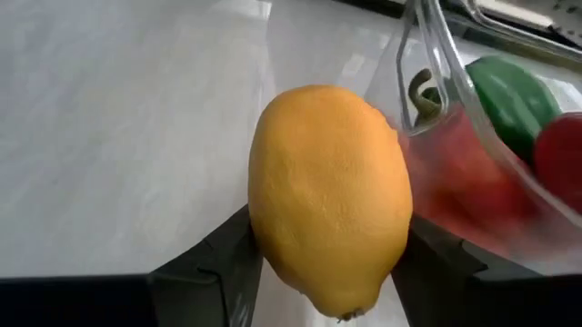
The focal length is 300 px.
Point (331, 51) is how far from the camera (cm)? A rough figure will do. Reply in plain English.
Relative to the camera, point (331, 51) sits at a depth of 26 centimetres.
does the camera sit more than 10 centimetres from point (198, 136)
yes
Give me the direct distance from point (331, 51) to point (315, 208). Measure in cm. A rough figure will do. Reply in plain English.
Point (331, 51) and point (315, 208) sit about 22 centimetres from each other.
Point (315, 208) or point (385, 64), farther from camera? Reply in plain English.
Ranking point (315, 208) and point (385, 64) by depth, the farther comes out as point (385, 64).
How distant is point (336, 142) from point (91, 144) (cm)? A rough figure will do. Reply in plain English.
The segment joining point (91, 144) and point (336, 142) has a length of 14 centimetres.
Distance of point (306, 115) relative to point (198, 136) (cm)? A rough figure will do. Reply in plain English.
A string stretched from point (198, 136) to point (306, 115) would measure 11 centimetres.
